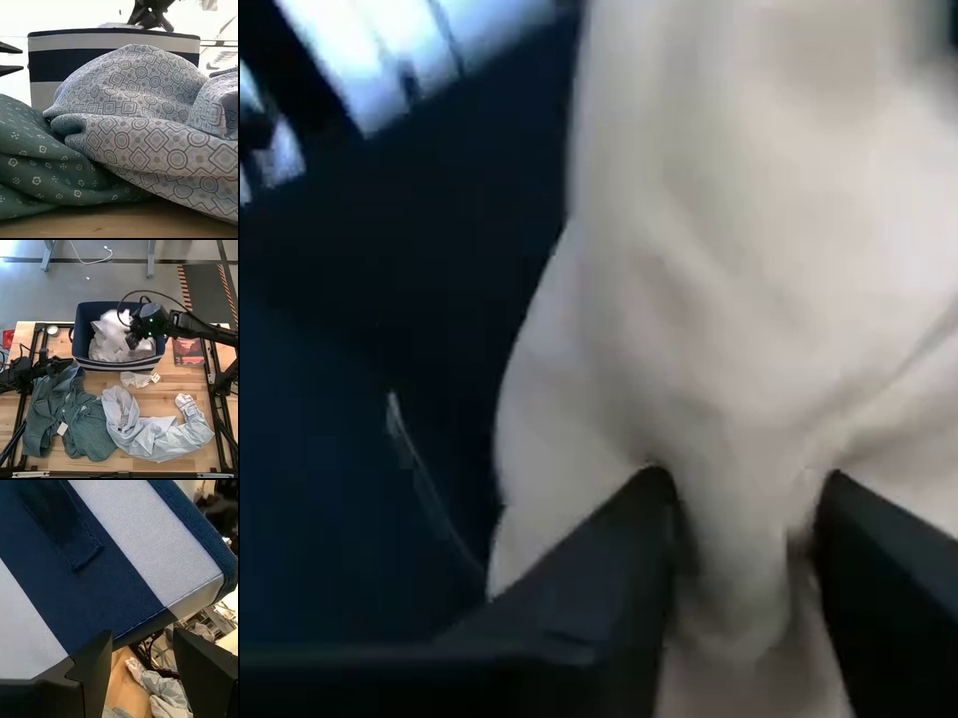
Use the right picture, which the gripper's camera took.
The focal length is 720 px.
> Estimate the camera's range to the white shirt at (741, 517).
9.5 centimeters.
